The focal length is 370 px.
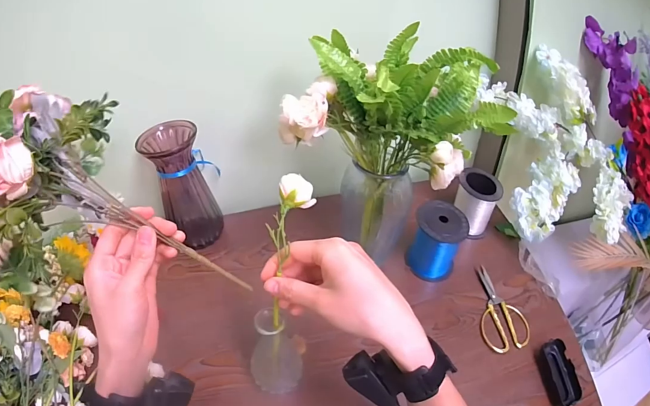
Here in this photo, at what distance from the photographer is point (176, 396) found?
0.287 metres

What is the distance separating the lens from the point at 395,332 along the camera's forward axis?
0.281 metres

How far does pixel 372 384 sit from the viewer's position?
11.90 inches

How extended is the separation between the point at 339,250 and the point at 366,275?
1.21 inches

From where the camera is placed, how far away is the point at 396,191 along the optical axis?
0.503m

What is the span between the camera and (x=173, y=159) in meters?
0.515

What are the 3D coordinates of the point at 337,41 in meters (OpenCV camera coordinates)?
(0.026, -0.187, 0.402)

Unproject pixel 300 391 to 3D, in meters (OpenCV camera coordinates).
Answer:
(-0.021, 0.244, 0.441)

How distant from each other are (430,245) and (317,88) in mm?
312

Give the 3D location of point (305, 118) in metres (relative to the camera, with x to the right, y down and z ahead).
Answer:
(-0.017, -0.086, 0.374)

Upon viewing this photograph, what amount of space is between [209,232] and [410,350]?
1.466 feet

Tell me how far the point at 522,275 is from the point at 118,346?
2.111 ft

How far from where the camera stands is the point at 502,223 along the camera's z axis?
69.5cm

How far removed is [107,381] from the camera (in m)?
0.248

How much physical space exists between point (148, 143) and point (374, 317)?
1.456ft

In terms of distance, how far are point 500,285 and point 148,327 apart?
1.813 ft

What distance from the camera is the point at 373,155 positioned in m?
0.491

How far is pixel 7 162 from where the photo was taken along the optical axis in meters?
0.179
